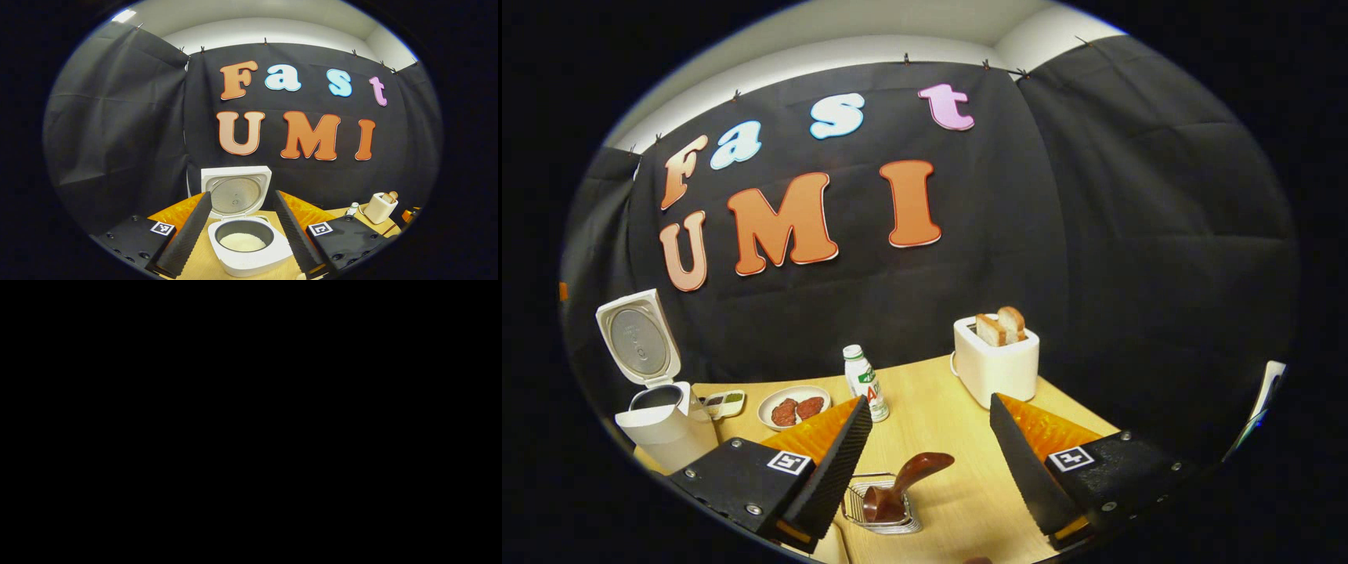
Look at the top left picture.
Given point 231,216 and point 288,70, return the one farther from the camera.
=> point 288,70
Given point 266,89 and point 178,219, return the one farther from the camera.
=> point 266,89
i need the depth for point 233,126
(Unit: cm) Number only.
=> 81.5
In this photo, does point 334,169 lie less than 37 centimetres from the point the shot was taken from? (Y/N)
=> N
For this image, determine the depth of point 300,155. (Unit: cm) Number only.
=> 72.4
Not the pixel distance, the real one: how far is point 266,89 from point 300,155? (Unit: cm) Number only.
=> 49.1
